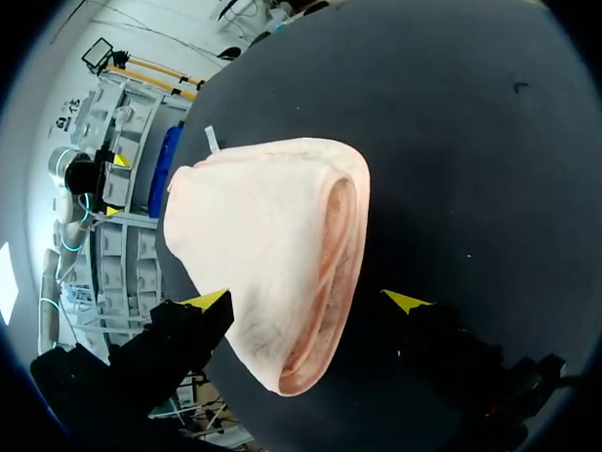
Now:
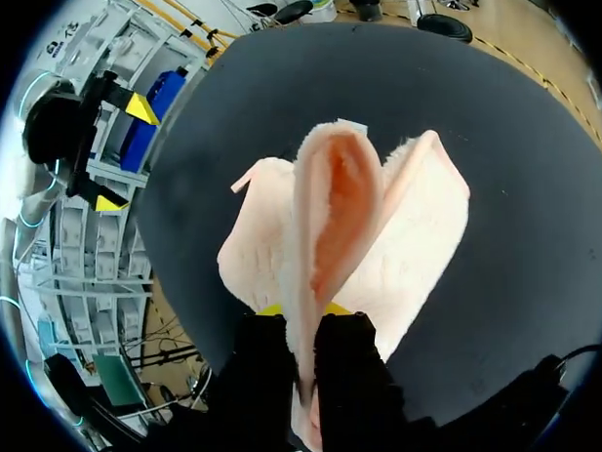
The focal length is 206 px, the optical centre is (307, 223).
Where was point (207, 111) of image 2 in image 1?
[181, 156]
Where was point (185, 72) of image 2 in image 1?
[185, 127]
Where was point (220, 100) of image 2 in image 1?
[185, 146]
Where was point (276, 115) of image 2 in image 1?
[203, 146]
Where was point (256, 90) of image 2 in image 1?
[198, 133]
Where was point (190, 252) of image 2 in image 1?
hidden
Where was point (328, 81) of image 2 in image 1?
[222, 111]
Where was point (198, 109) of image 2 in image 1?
[178, 157]
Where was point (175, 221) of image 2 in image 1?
hidden
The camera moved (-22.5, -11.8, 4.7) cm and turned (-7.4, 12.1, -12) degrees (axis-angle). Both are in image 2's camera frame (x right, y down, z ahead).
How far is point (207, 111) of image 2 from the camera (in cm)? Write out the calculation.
In image 1: (181, 156)
Lens distortion: too large to triangulate
Estimated depth ≈ 37.4 cm
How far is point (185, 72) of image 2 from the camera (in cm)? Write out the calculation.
In image 1: (185, 127)
Lens distortion: too large to triangulate
Estimated depth ≈ 110.7 cm
